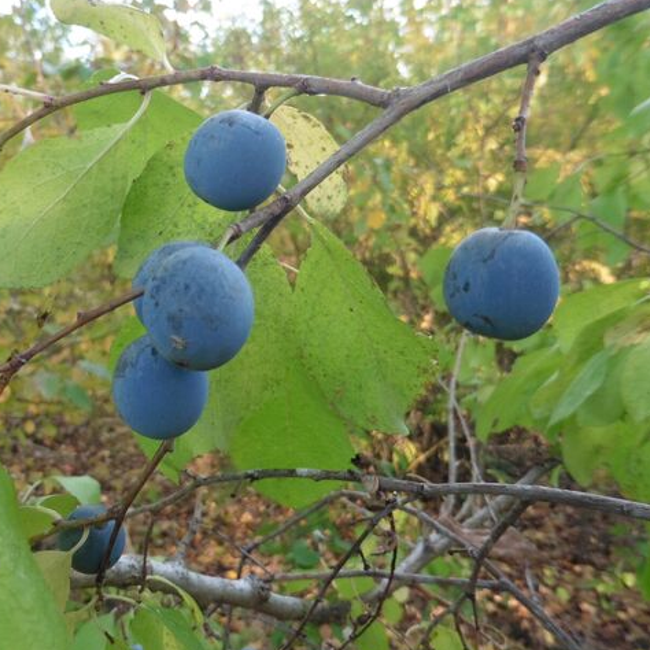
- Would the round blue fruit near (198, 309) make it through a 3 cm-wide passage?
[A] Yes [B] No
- A
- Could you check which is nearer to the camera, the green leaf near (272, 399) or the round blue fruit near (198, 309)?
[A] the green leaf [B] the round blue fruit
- B
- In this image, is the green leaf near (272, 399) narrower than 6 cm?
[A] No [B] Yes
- B
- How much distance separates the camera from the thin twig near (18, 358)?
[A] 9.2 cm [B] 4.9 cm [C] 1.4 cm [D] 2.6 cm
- A
